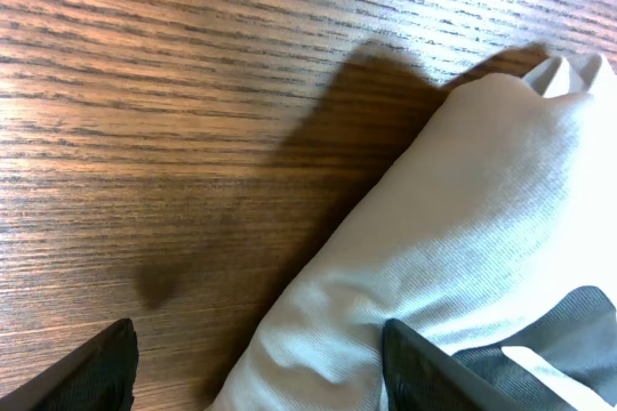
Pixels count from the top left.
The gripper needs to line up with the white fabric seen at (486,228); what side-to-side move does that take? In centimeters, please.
5.2 cm right
